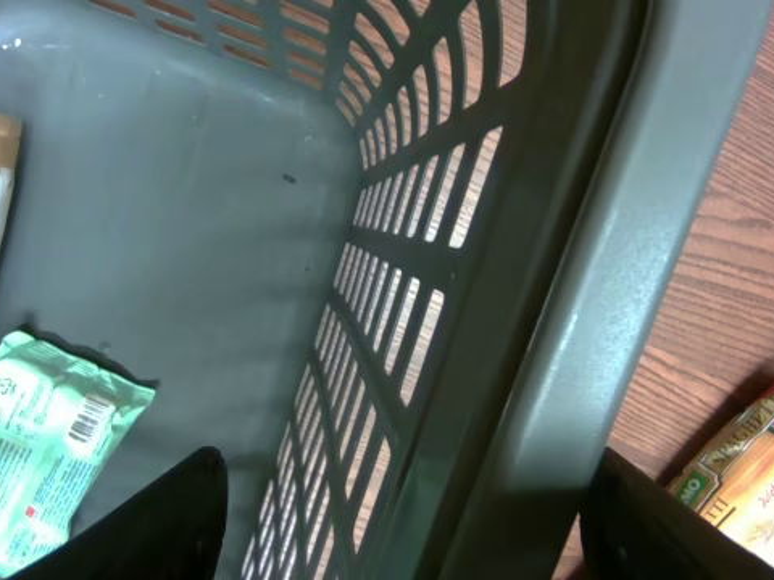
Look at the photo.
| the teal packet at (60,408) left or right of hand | left |
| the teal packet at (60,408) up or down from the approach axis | down |
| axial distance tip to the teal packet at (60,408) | 15.8 centimetres |
